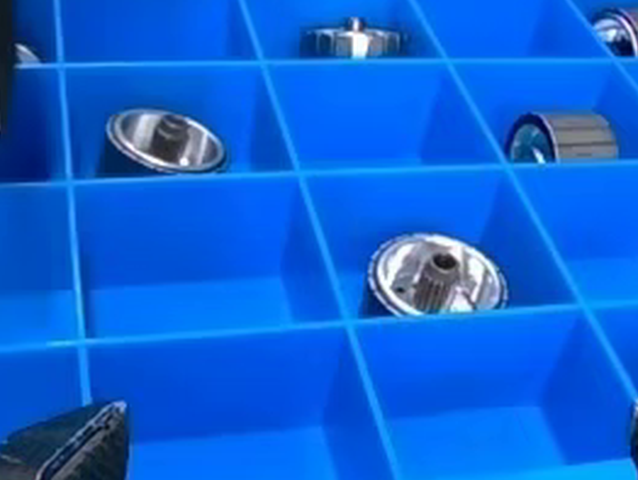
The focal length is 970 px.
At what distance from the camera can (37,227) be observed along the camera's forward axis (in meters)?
0.223

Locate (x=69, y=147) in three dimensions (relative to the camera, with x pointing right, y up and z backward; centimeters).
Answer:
(-6.2, 2.3, -23.7)

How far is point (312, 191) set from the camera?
0.783 feet

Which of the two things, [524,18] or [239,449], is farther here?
[524,18]

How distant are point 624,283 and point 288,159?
4.00 inches

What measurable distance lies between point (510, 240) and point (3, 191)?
12.5 cm

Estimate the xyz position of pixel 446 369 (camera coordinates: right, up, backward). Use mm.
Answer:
(28, -29, -215)

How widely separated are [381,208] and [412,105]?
5.3 centimetres

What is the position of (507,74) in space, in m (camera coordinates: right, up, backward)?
(0.055, 0.048, -0.289)

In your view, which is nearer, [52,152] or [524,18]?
[52,152]

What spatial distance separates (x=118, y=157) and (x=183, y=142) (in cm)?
1.8

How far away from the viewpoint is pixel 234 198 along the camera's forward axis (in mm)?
233

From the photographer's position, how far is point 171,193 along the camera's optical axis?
0.746 ft

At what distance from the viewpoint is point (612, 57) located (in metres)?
0.305

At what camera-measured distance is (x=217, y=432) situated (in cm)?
20.6

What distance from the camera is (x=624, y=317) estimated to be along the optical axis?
0.222 meters

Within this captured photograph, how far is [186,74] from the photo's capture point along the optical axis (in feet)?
0.864

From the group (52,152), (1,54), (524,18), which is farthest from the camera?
(524,18)

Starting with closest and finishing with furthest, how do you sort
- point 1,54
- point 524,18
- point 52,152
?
point 1,54 → point 52,152 → point 524,18

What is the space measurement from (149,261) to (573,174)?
113 millimetres

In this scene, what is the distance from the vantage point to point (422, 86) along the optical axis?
11.24 inches

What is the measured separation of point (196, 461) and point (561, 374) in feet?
0.283
